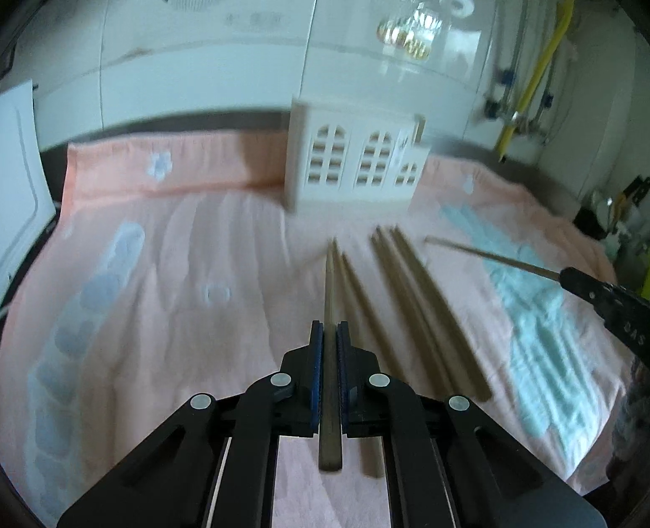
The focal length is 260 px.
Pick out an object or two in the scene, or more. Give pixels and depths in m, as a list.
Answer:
- pink towel [193,253]: 0.248 m

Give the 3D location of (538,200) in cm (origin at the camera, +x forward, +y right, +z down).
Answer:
(51.9, 58.9, -17.7)

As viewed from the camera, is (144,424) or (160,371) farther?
(160,371)

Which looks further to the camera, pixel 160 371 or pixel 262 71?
pixel 262 71

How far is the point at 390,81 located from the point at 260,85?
0.680ft

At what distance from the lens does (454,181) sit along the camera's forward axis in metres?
0.452

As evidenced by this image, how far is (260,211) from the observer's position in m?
0.320

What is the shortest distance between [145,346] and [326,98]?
1.304ft

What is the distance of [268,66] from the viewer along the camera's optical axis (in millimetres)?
287

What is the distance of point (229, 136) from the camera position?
0.313m

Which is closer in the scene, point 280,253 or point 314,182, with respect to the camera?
point 280,253

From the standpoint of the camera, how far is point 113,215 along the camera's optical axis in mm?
275

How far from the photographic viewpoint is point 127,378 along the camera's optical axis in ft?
0.456

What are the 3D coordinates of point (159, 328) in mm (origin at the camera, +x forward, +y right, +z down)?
(178, -138, 53)

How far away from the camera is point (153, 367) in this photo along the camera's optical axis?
153mm

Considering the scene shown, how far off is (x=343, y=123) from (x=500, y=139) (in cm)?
44.6

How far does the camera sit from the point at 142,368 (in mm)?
149

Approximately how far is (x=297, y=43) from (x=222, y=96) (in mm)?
135
